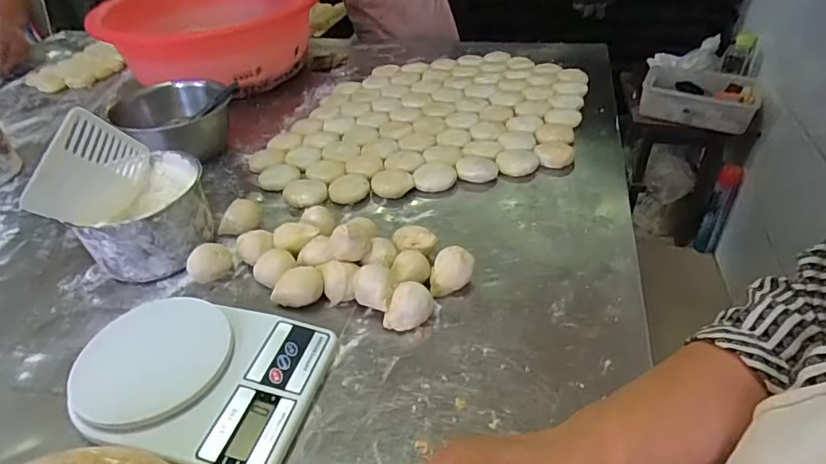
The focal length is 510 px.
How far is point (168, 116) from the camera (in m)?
0.75
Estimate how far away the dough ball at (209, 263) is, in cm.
57.0
